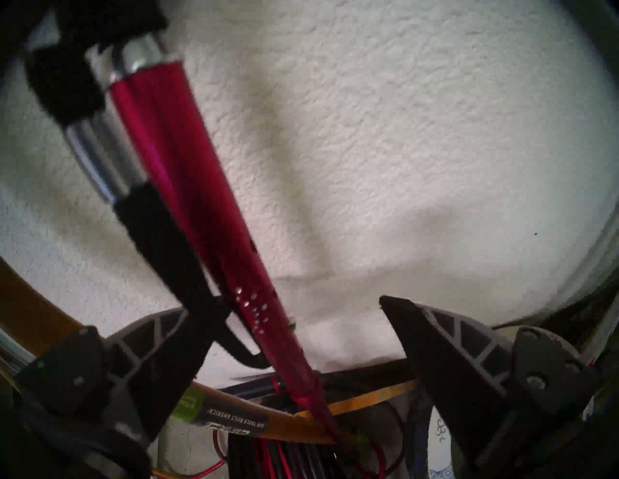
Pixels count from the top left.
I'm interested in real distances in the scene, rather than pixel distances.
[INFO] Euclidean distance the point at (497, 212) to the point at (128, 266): 25 cm
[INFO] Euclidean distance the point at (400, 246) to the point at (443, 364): 10 cm
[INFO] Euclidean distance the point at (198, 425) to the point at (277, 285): 12 cm
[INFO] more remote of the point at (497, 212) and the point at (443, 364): the point at (497, 212)
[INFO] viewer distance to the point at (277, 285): 18 cm
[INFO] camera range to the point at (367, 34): 7 cm
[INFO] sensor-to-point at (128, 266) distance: 14 cm
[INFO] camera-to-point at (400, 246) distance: 16 cm
